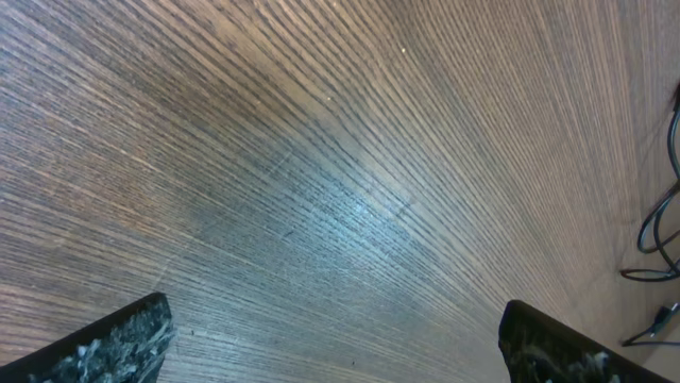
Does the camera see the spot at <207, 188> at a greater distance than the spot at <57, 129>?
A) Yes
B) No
A
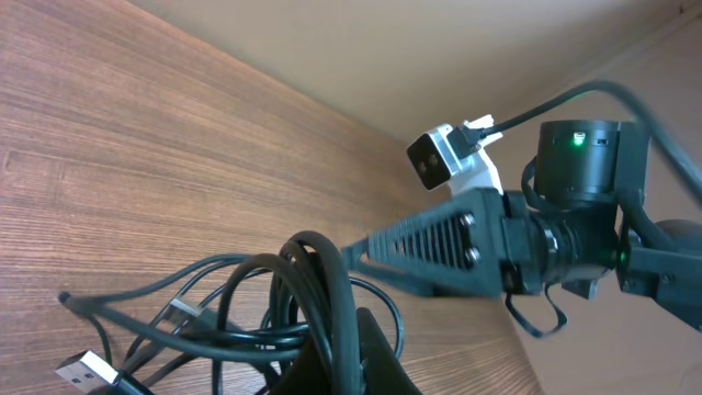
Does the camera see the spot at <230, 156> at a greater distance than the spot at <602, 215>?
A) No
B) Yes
B
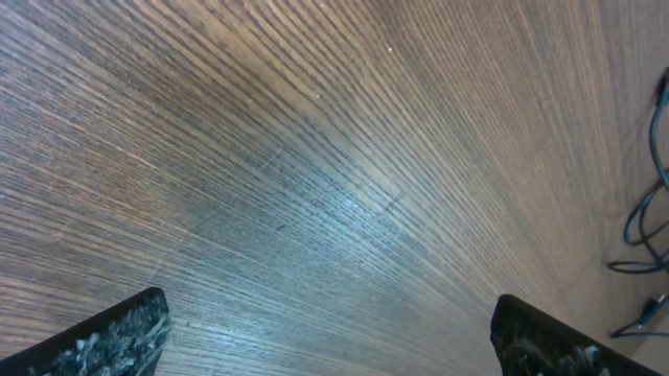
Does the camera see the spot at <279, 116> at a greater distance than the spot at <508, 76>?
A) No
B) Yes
A
